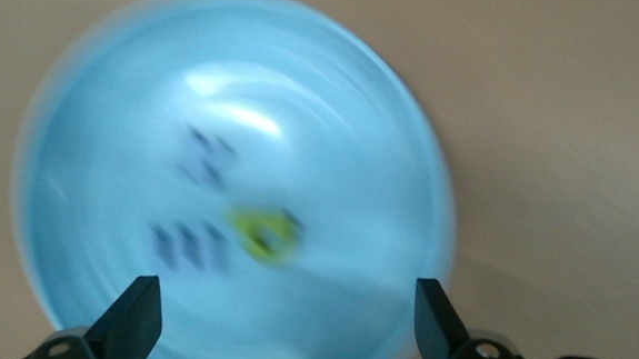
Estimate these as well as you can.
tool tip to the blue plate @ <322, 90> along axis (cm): 4.2
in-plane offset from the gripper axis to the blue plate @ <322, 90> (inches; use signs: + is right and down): 0.6, -3.2
